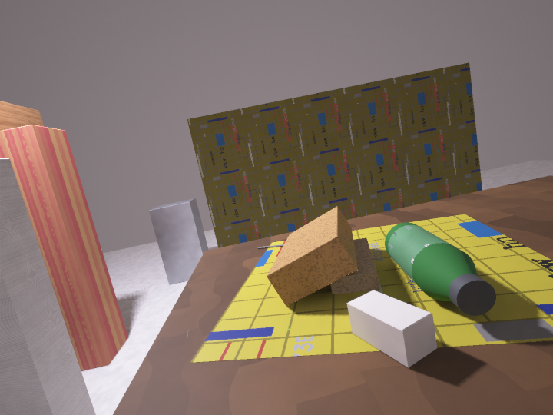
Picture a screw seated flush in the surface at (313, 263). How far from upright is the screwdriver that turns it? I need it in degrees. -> 90
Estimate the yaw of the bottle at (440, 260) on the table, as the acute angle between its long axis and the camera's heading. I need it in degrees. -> 5
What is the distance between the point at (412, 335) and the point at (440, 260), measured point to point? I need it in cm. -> 8.7
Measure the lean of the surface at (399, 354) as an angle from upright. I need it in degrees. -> 0
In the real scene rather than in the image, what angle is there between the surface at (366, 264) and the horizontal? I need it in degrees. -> 0
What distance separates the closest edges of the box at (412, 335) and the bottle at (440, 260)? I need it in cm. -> 3.0
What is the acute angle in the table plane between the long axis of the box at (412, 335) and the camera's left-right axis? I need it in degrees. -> 63
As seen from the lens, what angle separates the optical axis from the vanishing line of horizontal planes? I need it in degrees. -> 9
